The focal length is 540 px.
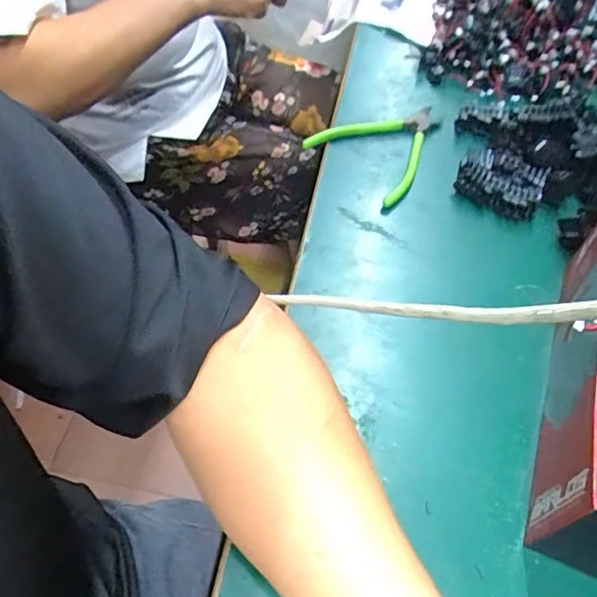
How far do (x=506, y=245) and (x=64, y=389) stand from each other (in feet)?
1.163

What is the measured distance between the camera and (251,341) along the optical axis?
31.4 cm

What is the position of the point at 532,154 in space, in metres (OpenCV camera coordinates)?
(0.208, -0.128, 0.477)

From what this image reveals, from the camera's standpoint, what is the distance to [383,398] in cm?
37.9

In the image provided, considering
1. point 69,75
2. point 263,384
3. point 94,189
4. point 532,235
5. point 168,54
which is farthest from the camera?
point 168,54

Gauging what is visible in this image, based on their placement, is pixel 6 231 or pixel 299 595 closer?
pixel 6 231

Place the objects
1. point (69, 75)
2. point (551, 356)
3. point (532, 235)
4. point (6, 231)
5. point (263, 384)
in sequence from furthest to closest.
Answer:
point (69, 75) > point (532, 235) > point (551, 356) > point (263, 384) > point (6, 231)

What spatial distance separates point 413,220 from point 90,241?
0.296 metres

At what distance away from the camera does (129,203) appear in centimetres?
27.7

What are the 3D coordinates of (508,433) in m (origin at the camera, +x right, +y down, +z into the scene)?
(0.144, 0.092, 0.368)

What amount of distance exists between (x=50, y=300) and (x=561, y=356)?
1.095ft

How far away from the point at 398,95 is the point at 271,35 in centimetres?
80.9

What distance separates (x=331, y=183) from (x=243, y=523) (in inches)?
12.19

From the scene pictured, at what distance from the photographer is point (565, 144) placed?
0.467 m

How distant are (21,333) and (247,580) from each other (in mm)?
190

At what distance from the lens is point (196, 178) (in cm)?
76.7

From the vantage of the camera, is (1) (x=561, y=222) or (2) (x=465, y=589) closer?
(2) (x=465, y=589)

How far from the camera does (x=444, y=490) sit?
344 mm

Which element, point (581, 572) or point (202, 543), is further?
point (202, 543)

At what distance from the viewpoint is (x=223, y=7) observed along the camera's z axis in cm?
50.1

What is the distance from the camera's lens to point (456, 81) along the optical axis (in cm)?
57.5

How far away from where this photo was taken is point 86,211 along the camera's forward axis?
252 millimetres

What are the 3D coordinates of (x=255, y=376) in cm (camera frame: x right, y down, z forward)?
(-2.4, 4.4, 30.4)
